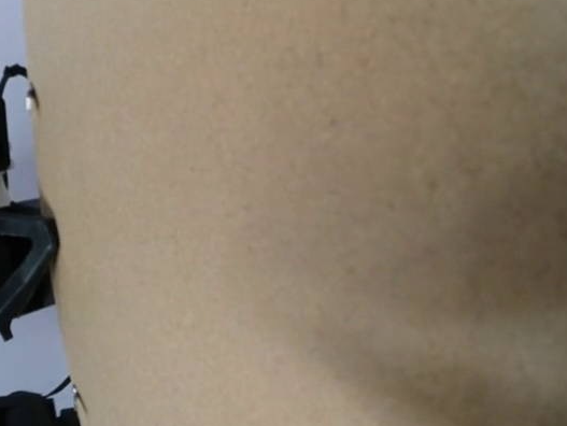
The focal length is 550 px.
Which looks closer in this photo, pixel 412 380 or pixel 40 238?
pixel 412 380

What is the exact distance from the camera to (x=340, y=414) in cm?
12.7

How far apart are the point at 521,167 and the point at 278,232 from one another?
63mm

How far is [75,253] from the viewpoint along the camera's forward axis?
0.838ft

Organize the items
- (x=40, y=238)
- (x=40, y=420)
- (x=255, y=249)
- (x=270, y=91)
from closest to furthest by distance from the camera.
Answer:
(x=270, y=91) → (x=255, y=249) → (x=40, y=238) → (x=40, y=420)

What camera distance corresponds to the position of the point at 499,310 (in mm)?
91

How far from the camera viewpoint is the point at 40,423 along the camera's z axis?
55.2 cm

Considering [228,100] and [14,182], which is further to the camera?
[14,182]

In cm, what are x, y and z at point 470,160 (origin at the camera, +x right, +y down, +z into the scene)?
(3.2, -0.9, 9.0)

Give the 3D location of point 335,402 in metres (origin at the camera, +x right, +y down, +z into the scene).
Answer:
(0.012, 0.046, 0.128)

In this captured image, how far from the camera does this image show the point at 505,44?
3.18 inches

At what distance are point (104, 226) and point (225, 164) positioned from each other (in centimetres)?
10.5

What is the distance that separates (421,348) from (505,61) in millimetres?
57

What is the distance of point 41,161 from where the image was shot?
0.29m

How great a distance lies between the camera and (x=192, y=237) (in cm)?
14.8

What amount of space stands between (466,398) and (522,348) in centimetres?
1.7

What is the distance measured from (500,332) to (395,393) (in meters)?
0.03

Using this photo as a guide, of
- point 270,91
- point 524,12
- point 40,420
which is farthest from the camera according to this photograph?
point 40,420

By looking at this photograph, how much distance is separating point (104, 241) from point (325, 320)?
0.12m

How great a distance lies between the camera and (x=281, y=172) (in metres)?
0.11

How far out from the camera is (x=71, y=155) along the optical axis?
0.23 meters

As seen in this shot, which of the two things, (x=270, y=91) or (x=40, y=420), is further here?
(x=40, y=420)

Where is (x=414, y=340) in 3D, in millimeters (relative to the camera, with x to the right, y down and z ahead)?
(26, 25, 106)
